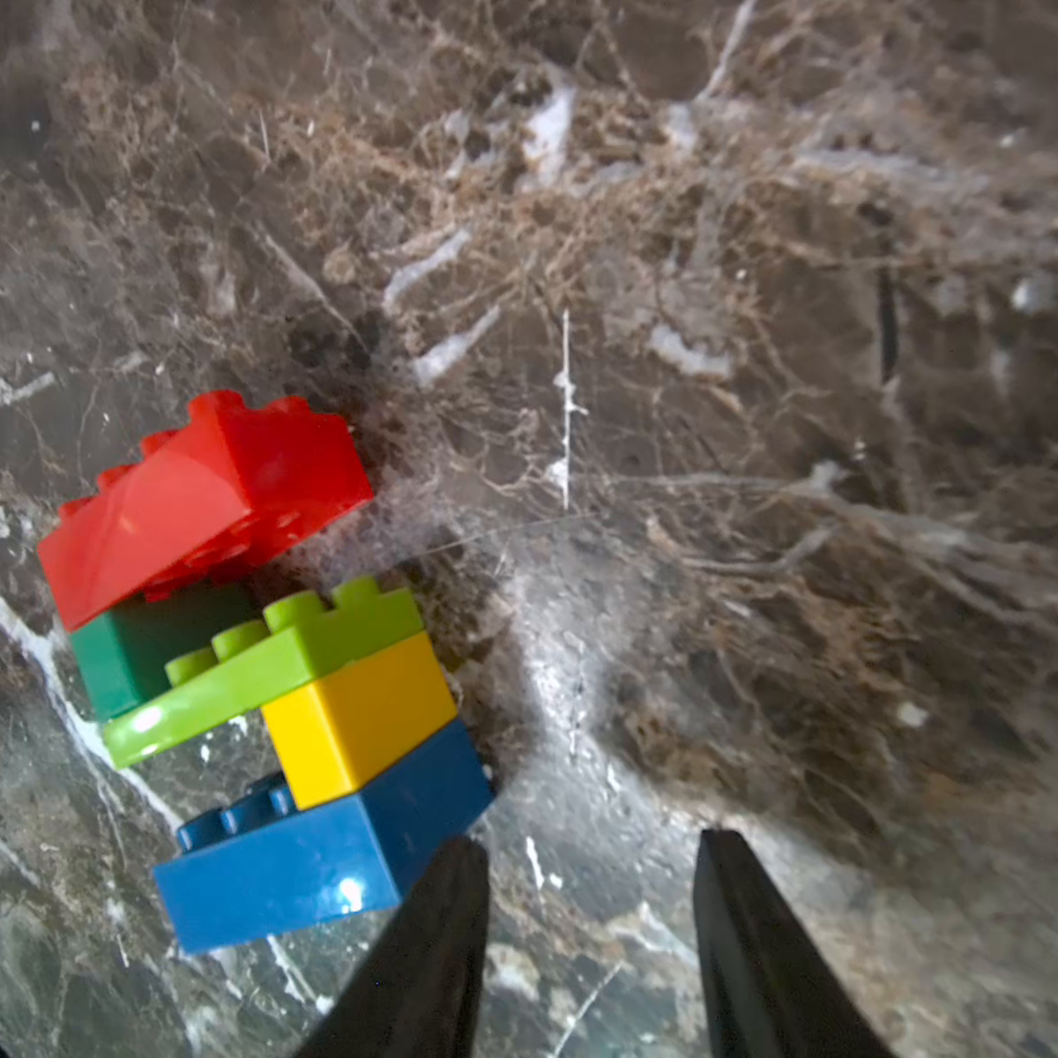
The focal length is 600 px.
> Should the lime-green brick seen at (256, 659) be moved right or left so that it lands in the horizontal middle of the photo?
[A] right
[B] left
A
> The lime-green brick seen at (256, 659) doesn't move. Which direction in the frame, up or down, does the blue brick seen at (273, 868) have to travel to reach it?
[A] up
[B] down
A
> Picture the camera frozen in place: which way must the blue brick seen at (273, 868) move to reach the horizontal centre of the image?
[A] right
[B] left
A
